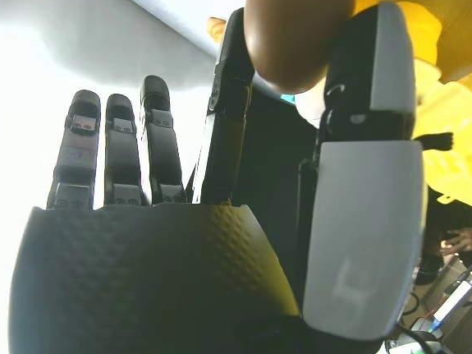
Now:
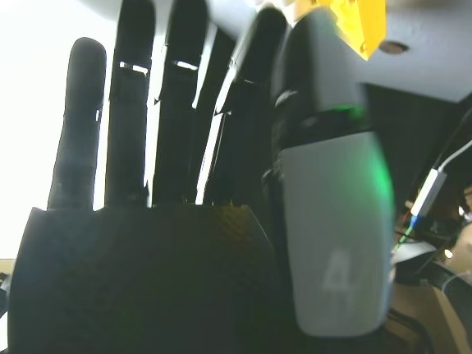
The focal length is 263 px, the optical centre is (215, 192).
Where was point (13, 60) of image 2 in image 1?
out of view
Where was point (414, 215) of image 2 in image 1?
[437, 319]
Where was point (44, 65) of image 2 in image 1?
[13, 169]
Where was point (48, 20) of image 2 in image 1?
[17, 113]
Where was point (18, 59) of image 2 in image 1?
out of view
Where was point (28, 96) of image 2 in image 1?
out of view
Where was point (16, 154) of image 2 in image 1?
out of view
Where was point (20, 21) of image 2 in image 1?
out of view
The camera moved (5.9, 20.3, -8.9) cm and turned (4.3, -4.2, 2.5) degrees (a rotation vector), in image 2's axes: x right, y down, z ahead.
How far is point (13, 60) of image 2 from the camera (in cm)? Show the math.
In image 1: out of view, so can't triangulate
Estimated depth ≈ 35.8 cm
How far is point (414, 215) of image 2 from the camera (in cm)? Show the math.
In image 1: (437, 319)
Lens distortion: too large to triangulate
Estimated depth ≈ 48.7 cm
